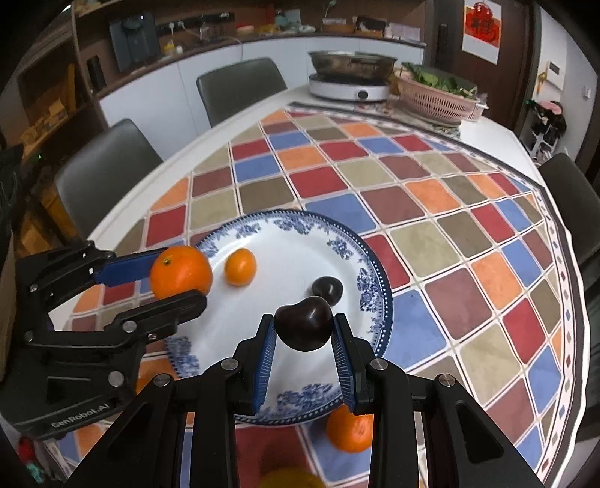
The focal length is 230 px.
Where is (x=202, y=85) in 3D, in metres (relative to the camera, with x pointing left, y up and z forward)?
(0.329, 0.567, 0.543)

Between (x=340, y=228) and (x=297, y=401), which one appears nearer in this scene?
(x=297, y=401)

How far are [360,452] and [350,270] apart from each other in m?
0.162

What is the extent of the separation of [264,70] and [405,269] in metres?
0.900

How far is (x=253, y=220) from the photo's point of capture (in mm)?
260

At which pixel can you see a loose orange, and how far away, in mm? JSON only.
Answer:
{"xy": [351, 432], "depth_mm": 119}

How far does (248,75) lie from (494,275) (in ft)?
3.029

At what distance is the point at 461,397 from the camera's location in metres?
0.052

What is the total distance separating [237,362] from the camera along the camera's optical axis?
3.09 inches

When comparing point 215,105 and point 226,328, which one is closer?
point 226,328

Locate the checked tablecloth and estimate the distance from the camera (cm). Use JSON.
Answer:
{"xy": [431, 232], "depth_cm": 25.1}

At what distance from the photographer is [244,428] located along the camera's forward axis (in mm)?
147

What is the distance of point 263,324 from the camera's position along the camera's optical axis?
0.108 m

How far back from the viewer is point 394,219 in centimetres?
26.5

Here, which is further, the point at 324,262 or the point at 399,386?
the point at 324,262

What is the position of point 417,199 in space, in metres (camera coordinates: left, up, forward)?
(-0.157, 0.082, 0.285)

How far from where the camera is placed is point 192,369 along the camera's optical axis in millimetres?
167

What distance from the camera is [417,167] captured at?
33.1 centimetres

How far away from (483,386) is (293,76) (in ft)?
6.036
